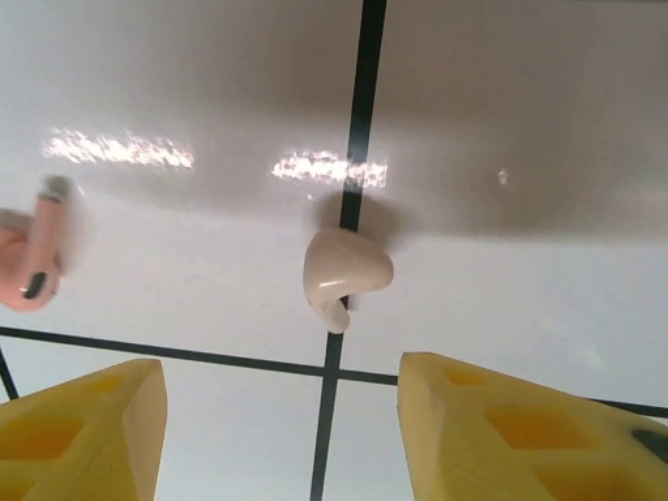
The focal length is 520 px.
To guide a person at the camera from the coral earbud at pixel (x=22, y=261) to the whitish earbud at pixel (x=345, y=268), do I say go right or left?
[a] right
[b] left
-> a
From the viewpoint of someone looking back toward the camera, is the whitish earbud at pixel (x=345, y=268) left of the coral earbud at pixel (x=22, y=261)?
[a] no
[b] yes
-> b
